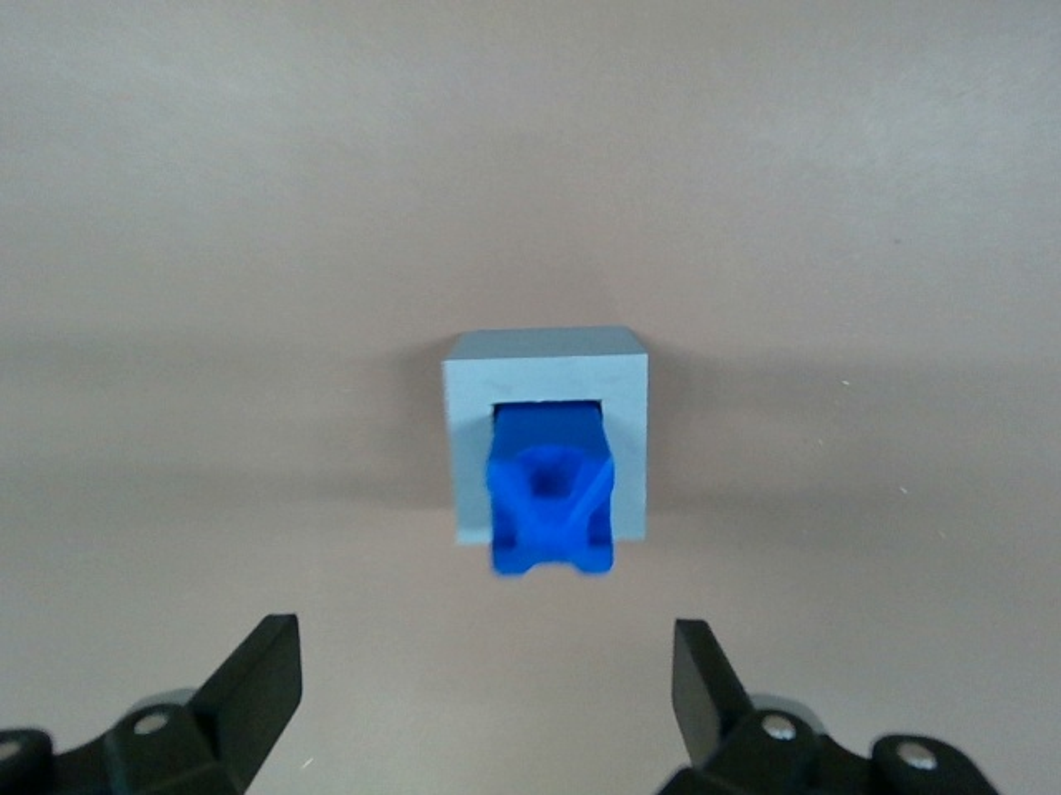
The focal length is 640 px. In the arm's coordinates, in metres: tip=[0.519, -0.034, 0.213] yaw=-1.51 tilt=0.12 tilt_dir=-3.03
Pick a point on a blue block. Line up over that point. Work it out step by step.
Blue block: pixel (551, 467)
Where the gripper would land: (509, 497)
Gap right in the picture: about 0.015 m
Gap up in the picture: about 0.006 m
Picture right, in the arm's axes = (cos(yaw), sin(yaw)) = (cos(-1.51), sin(-1.51)) = (0.061, -0.998)
Picture up, in the arm's axes = (-sin(yaw), cos(yaw)) = (0.998, 0.061)
Move = gap right * picture right + gap up * picture up = 0.015 * (0.061, -0.998) + 0.006 * (0.998, 0.061) = (0.007, -0.015) m
Target = tip + move = (0.519, -0.034) + (0.007, -0.015) = (0.526, -0.049) m
Length of the move = sqrt(0.007^2 + (-0.015)^2) = 0.017 m
Lined up before moving (within 0.02 m)? 0.017 < 0.02, so yes
